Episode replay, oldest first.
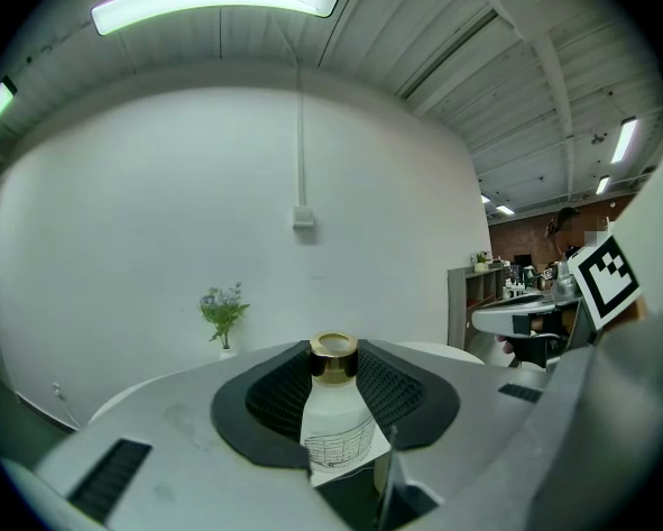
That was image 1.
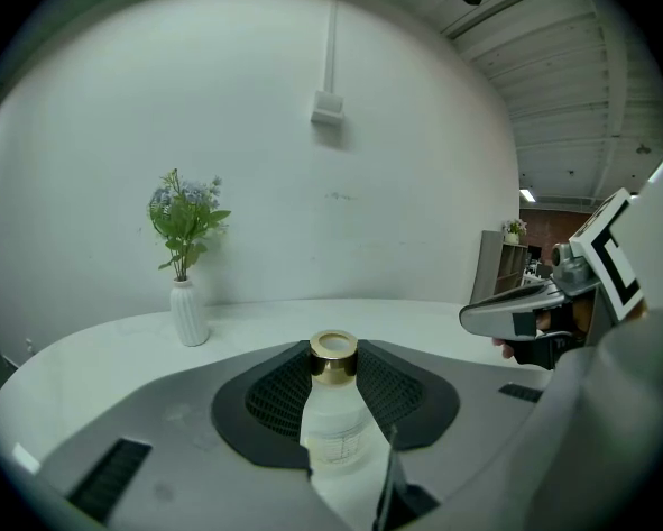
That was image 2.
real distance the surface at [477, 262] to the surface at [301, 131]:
1073 mm
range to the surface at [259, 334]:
316 mm
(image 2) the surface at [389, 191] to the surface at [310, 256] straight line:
339 mm
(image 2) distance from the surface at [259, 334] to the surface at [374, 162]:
569 mm
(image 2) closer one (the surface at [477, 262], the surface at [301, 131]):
the surface at [301, 131]
